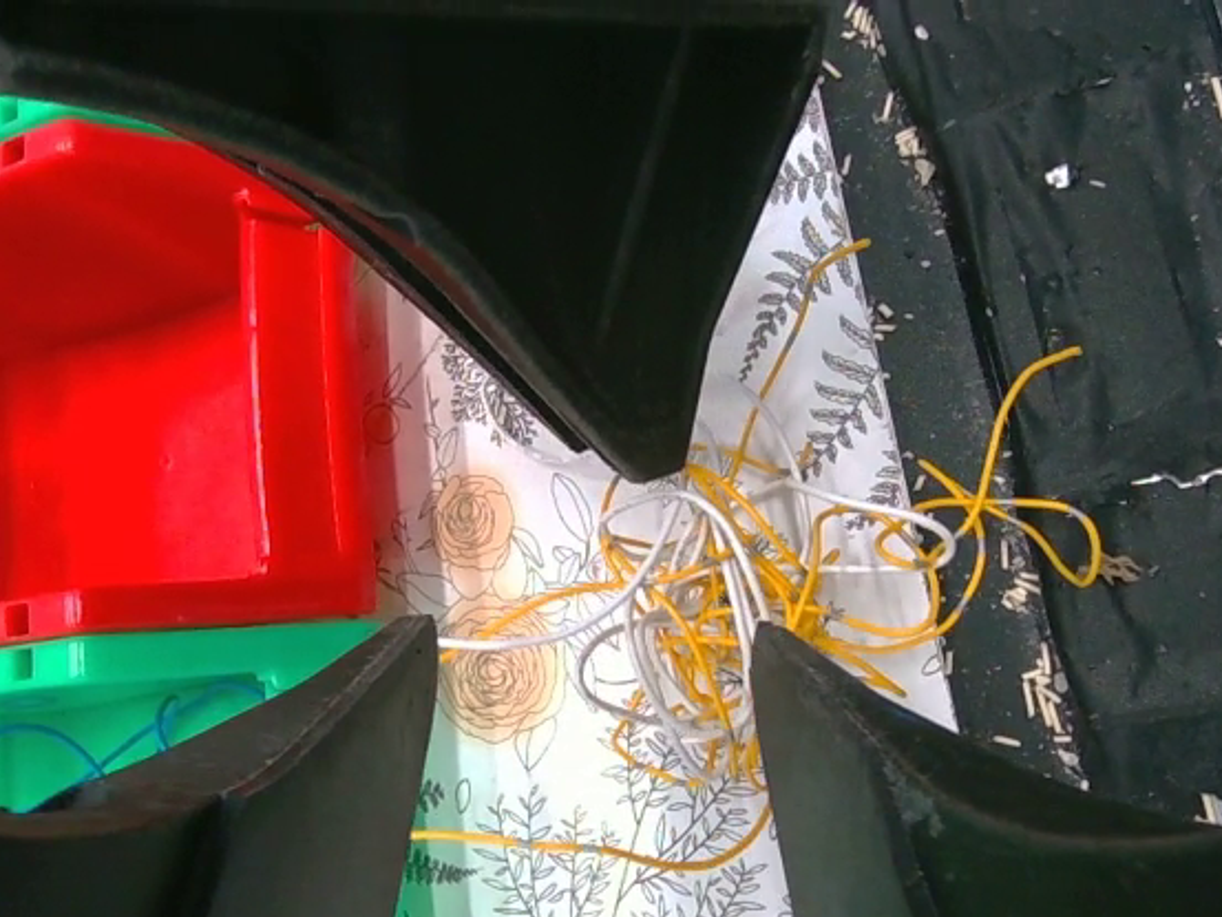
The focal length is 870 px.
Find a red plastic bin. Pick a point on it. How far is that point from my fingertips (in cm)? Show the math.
Where the fingertips would meet: pixel (593, 643), depth ≈ 14.9 cm
Red plastic bin: pixel (140, 431), depth ≈ 28.4 cm
Ahead = object depth - fingertip depth = 28.4 - 14.9 = 13.5 cm
Right of the fingertips ≈ -15.1 cm
Down from the fingertips ≈ -5.3 cm
Distance = √(ahead² + right² + down²) = √(13.5² + (-15.1)² + (-5.3)²) = 20.9 cm
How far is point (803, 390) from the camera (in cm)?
21.6
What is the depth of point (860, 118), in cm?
23.0
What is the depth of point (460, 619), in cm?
24.1
